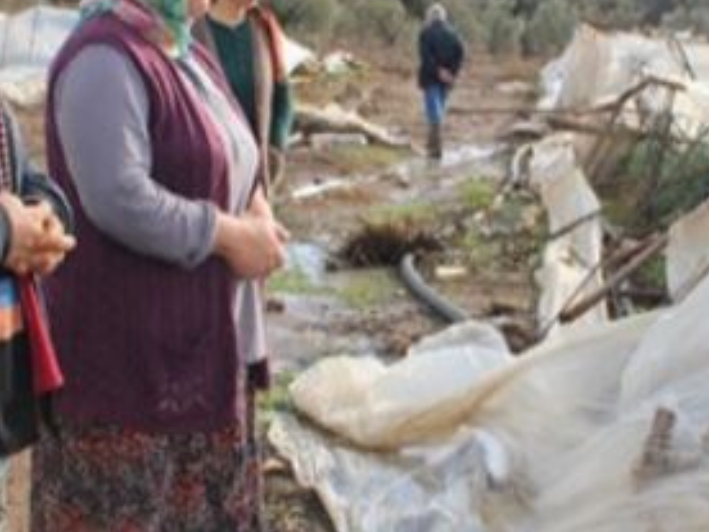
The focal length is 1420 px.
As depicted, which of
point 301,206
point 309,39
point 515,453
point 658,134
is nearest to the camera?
point 515,453

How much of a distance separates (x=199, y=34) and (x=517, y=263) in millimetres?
4885

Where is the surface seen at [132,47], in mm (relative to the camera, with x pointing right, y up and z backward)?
(-373, 367, -2473)

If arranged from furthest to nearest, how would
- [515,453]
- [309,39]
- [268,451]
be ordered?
[309,39] → [268,451] → [515,453]

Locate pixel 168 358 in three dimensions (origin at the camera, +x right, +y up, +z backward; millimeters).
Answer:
(-329, -166, -2548)

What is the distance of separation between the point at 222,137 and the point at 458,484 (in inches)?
73.6

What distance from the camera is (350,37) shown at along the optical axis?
80.3ft

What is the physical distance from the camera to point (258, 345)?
2.80m

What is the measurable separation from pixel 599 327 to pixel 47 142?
2238 mm

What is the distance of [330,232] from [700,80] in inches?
149

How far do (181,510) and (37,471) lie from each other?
27 centimetres

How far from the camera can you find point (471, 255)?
8.64 metres

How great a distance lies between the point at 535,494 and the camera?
12.9 feet

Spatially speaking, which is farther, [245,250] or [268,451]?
[268,451]

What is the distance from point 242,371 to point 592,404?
1722 mm

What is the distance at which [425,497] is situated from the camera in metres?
4.19

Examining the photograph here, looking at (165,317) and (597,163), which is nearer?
(165,317)

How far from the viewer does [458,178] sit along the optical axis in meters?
12.4

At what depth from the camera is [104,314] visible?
2.54 metres

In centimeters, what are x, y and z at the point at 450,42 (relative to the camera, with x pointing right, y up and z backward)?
(91, 209, -1353)

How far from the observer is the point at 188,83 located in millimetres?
2576

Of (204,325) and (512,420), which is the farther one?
(512,420)

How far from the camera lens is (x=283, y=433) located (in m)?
4.86
